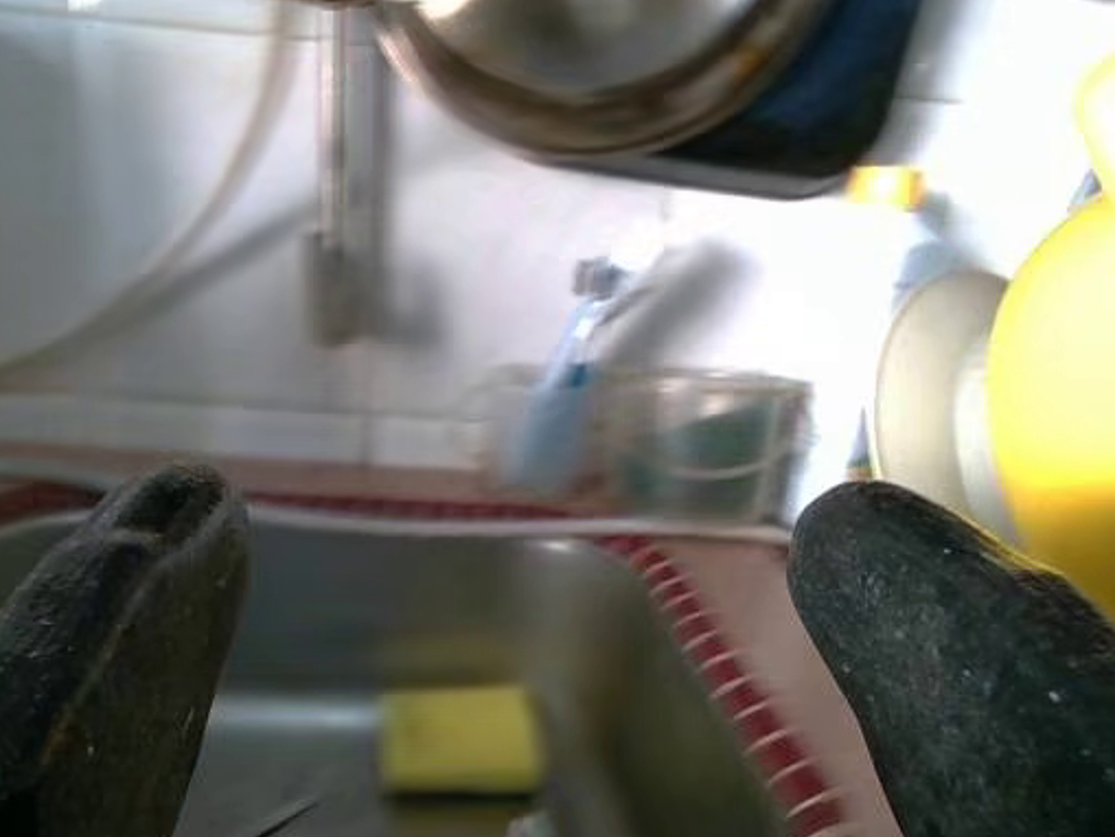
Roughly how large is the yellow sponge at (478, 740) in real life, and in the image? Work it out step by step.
True span ≈ 9.6 cm
Edges: (382, 740), (537, 740)
Span in the image = 537 - 382 = 155 px
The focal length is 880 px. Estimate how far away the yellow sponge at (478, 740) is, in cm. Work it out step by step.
Distance = focal length · true span / span in the image = 880 · 9.6 / 155 = 54.5 cm
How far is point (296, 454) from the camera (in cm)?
62.5
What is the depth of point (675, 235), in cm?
60.1
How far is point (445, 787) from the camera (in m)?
0.527
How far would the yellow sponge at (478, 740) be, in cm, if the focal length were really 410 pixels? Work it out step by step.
Distance = focal length · true span / span in the image = 410 · 9.6 / 155 = 25.4 cm
